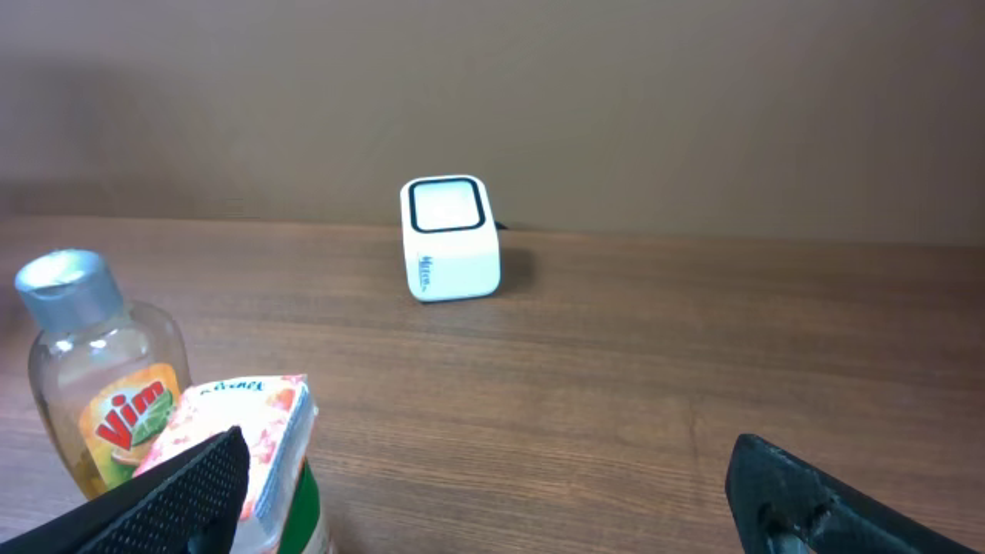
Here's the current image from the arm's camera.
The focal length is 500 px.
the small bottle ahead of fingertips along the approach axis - 11.1 centimeters.
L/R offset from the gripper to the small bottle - Left by 16.9 centimeters.
